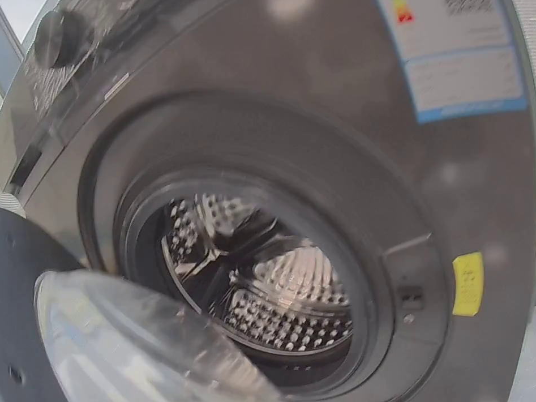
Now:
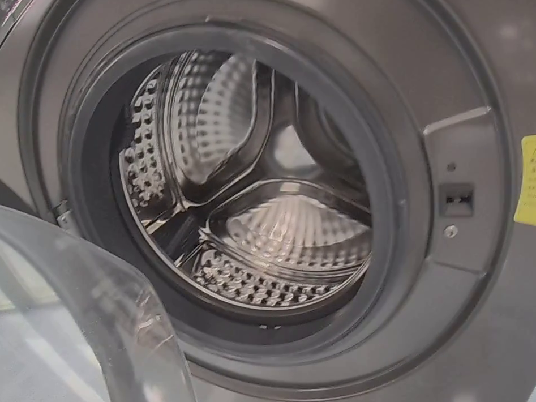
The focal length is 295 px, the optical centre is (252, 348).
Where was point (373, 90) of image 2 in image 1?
[344, 227]
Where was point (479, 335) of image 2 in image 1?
[442, 385]
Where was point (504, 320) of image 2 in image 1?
[460, 375]
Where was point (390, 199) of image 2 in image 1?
[363, 297]
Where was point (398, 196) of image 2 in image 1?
[368, 295]
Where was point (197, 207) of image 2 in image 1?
[226, 255]
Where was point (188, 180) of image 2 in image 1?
[218, 233]
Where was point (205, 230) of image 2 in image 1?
[235, 272]
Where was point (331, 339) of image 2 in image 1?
[332, 385]
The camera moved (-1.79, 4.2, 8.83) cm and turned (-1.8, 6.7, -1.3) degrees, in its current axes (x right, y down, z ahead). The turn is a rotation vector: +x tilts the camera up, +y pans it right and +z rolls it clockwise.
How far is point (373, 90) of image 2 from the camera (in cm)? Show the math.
Same point in image 1: (344, 227)
Lens distortion: too large to triangulate
Depth ≈ 11.8 cm
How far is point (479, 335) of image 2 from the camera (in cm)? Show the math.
Same point in image 1: (442, 385)
Lens distortion: too large to triangulate
Depth ≈ 19.0 cm
